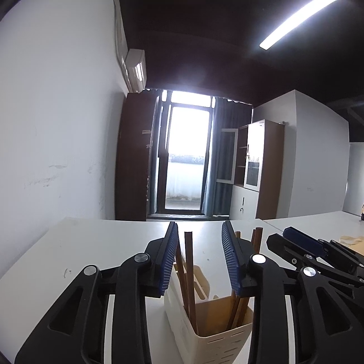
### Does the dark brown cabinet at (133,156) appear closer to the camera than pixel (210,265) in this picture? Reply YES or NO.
NO

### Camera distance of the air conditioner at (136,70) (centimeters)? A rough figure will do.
170 cm

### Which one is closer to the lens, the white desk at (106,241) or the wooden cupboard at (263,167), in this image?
the white desk

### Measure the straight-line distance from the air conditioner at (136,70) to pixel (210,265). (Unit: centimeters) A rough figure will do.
210 cm

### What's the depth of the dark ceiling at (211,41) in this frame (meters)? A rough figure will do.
1.63 m

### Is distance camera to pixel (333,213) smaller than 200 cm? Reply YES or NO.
YES

